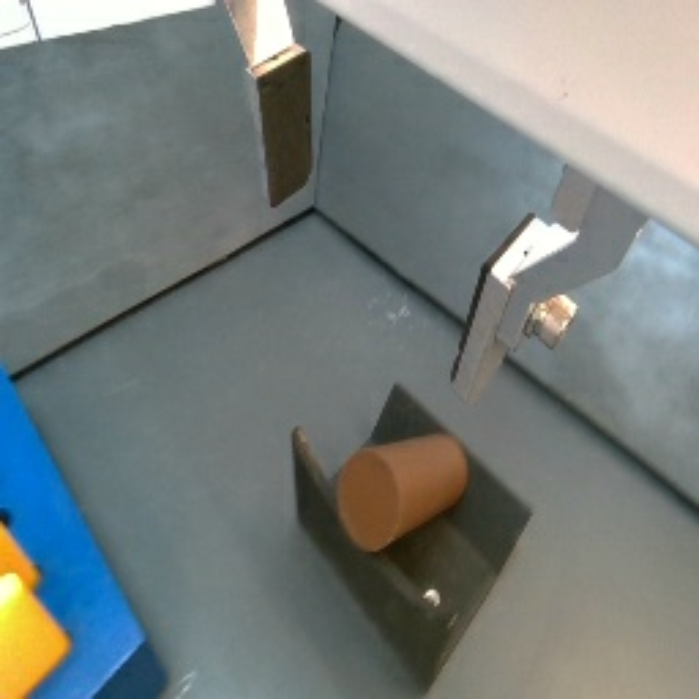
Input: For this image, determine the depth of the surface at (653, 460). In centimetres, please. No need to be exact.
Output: Looks like 33 cm.
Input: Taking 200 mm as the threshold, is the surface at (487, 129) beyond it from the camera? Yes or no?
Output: Yes
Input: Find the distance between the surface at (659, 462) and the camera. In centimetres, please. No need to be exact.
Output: That's 33 cm.
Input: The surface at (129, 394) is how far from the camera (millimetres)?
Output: It's 376 mm away.
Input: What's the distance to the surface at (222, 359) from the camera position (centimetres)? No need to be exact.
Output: 40 cm.
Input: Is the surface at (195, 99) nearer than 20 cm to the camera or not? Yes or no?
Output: No
